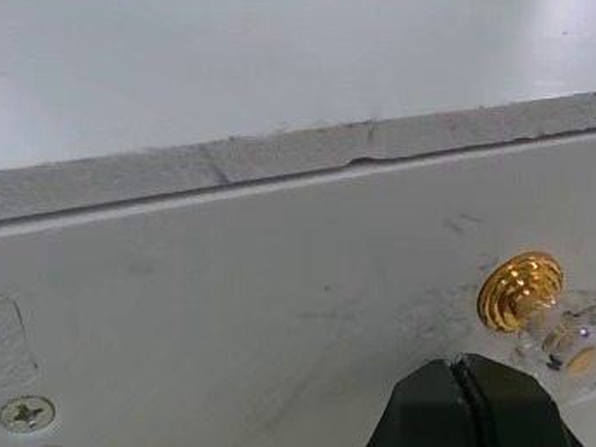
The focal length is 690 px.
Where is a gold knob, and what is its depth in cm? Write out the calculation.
Location: (526, 283)
Edge pixels: (480, 319), (557, 261)
Size in the image = √((557 − 480)² + (319 − 261)²) = 96 px
Actual size ≈ 1.3 cm
Depth = focal length × actual size ÷ size in the image = 690 × 1.3 ÷ 96 = 9.3 cm
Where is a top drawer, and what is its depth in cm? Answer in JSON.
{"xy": [215, 340], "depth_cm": 7.8}
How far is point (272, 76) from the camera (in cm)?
7.9
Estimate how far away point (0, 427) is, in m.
0.074
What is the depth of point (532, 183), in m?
0.085
